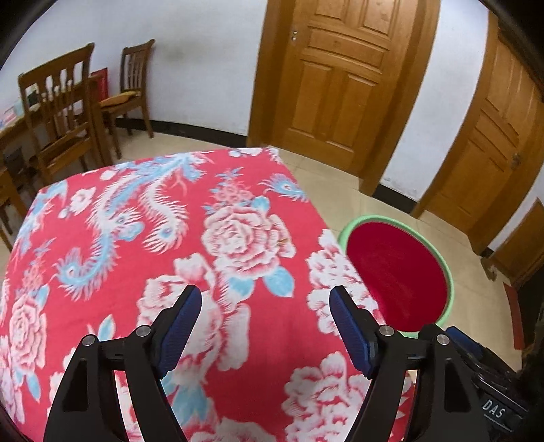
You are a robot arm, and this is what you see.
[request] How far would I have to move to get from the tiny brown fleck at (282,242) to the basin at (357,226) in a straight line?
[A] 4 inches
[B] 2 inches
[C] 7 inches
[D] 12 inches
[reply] C
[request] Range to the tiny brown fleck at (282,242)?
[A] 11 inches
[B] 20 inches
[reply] A
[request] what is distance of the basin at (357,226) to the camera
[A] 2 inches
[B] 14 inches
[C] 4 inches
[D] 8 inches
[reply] B
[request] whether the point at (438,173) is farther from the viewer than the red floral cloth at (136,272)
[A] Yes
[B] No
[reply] A
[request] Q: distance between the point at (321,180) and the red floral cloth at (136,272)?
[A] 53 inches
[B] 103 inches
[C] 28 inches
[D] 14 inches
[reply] A
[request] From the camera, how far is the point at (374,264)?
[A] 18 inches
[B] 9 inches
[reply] A
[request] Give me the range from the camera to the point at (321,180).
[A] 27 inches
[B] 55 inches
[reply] B
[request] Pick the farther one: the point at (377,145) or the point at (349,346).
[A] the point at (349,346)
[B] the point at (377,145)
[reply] B
